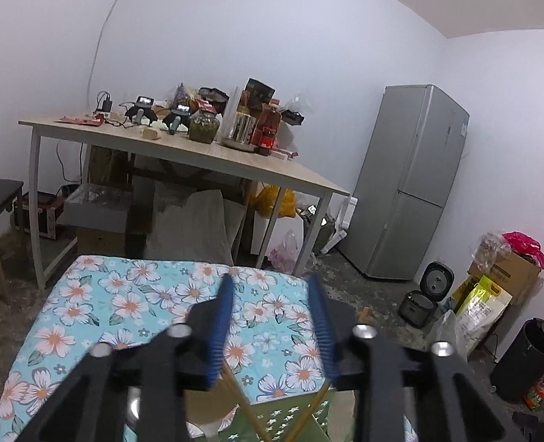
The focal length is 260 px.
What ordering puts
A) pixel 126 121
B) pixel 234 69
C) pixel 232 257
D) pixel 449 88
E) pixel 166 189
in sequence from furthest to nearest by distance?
pixel 449 88 → pixel 234 69 → pixel 232 257 → pixel 166 189 → pixel 126 121

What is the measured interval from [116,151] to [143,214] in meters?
0.55

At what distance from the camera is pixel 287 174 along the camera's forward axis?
2.817 ft

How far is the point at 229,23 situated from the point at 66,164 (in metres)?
1.69

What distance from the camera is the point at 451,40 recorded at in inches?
76.44

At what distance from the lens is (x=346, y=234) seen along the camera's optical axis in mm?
2237

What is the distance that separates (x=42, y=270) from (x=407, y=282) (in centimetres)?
266.6

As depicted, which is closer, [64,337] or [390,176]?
[64,337]

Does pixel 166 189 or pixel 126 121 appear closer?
pixel 126 121

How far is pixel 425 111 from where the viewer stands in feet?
5.32

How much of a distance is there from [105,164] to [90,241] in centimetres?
61.3

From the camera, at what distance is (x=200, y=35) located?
1.66 meters

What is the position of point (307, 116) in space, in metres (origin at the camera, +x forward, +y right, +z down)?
(2.085, 0.303, -0.871)

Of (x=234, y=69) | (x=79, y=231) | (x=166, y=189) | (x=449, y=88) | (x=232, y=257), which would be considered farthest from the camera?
(x=449, y=88)

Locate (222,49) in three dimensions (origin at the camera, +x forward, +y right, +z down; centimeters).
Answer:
(174.1, -38.6, -135.5)

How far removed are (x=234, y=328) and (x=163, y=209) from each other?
0.92m

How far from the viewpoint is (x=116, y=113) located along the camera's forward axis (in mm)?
1177

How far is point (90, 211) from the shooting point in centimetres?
89.7

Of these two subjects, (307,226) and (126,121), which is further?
(307,226)

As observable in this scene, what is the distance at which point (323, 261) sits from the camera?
213.0cm

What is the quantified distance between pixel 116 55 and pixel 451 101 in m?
2.75

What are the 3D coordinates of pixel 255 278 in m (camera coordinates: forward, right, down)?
(0.593, -0.036, 0.131)

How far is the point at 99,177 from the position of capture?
51.64 inches
